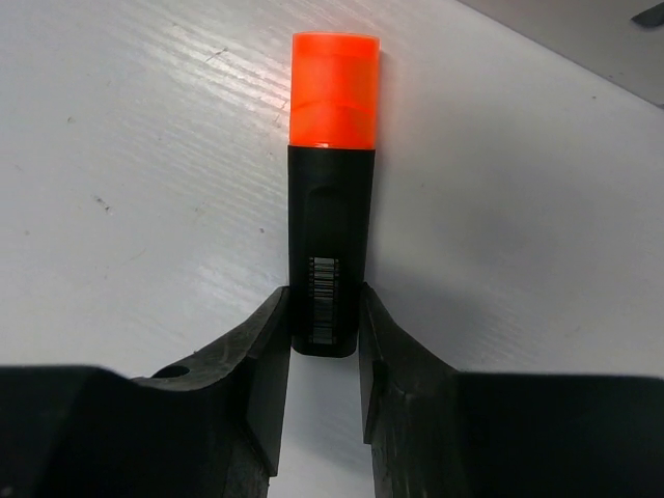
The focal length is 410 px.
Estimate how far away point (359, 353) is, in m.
0.141
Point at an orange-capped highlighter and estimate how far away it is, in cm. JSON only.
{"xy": [335, 64], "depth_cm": 11.6}
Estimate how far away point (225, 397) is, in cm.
6.2
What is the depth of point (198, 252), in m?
0.151
